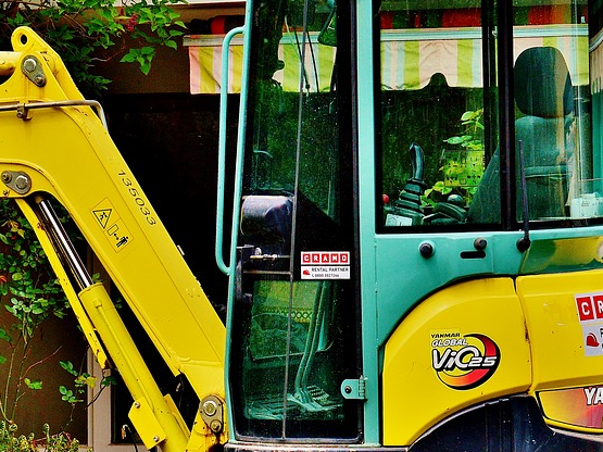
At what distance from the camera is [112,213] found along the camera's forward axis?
516 inches

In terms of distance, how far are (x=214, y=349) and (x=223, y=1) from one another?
663 cm

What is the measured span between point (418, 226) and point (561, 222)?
54 cm

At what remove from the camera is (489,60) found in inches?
457

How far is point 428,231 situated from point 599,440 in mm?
1000

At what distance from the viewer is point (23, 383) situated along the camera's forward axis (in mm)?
21436

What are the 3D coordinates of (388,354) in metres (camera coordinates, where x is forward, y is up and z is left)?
(11.67, -0.47, -0.31)

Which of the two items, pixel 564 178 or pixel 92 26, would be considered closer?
pixel 564 178

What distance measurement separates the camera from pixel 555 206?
38.8 ft

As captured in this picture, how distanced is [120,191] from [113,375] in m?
7.14

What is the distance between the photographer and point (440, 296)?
11.6 meters

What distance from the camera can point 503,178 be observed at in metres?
11.5

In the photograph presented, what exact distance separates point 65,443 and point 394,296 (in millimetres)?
7640

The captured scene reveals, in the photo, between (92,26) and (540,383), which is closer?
(540,383)

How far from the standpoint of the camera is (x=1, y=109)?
1311 cm

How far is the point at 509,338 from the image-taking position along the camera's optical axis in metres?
11.5

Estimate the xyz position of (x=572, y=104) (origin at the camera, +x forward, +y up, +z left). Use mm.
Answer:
(11952, 446, -996)

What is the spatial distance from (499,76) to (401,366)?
43.2 inches

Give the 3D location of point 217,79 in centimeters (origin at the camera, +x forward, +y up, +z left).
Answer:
(1827, 83, 47)

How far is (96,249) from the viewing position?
1309 centimetres

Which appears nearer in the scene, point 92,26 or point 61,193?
point 61,193
